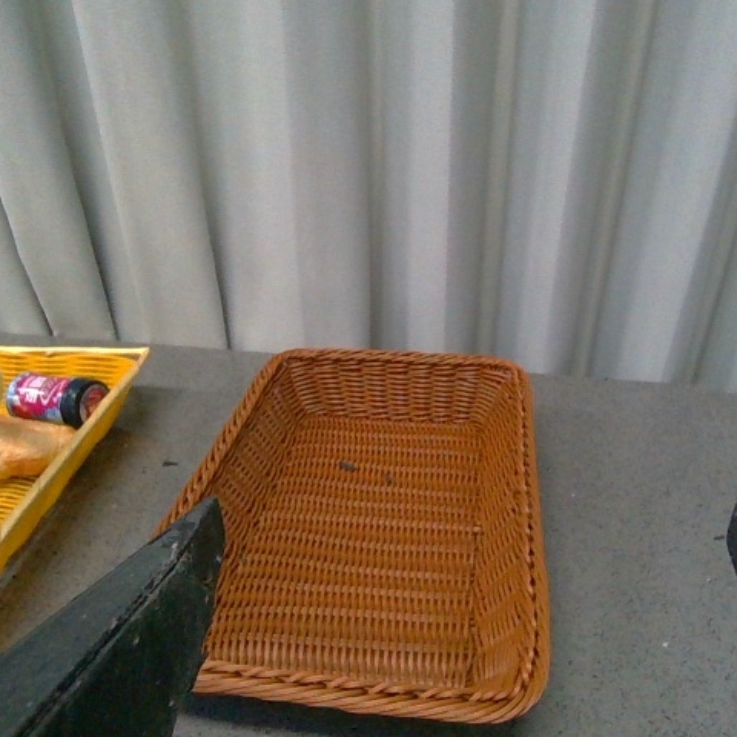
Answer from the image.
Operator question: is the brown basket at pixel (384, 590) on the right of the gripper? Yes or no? No.
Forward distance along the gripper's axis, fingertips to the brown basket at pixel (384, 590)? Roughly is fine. Around 21 centimeters to go.
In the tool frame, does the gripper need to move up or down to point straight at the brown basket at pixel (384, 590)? The gripper should go down.
